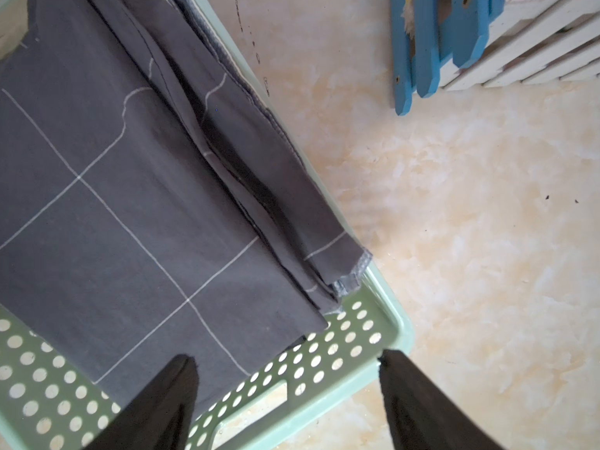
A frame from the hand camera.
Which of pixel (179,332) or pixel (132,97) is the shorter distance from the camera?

pixel (132,97)

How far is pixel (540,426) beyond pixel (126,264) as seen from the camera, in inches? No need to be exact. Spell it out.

three inches

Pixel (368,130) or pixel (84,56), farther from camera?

pixel (368,130)

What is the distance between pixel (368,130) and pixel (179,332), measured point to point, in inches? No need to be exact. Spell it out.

eight inches

